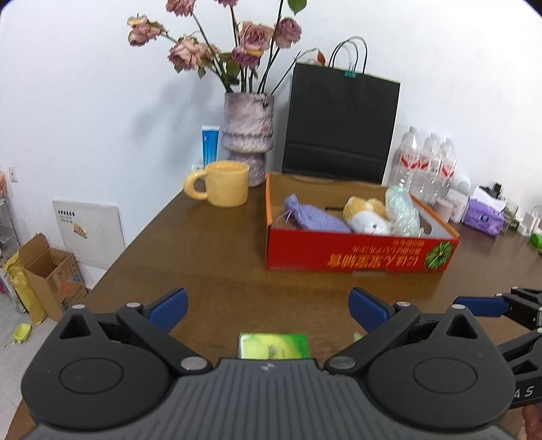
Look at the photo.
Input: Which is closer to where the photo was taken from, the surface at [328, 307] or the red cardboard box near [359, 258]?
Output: The surface at [328, 307]
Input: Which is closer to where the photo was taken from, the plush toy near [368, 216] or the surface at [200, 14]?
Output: The plush toy near [368, 216]
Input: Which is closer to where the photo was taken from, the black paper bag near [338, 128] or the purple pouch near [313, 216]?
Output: The purple pouch
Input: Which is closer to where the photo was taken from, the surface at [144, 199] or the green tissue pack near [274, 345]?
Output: The green tissue pack near [274, 345]
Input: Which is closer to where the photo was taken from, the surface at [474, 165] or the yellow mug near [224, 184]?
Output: The yellow mug near [224, 184]
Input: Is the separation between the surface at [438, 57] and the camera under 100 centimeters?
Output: Yes
